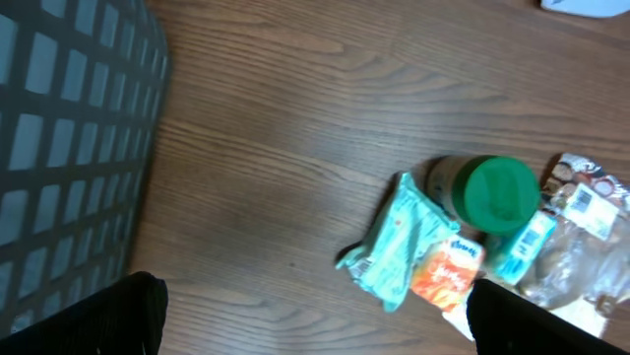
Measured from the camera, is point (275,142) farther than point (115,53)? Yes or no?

Yes.

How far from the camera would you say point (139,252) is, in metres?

0.340 m.

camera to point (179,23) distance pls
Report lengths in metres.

0.325 m.

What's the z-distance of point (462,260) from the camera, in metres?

0.322 m.

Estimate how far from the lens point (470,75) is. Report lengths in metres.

0.338 m.

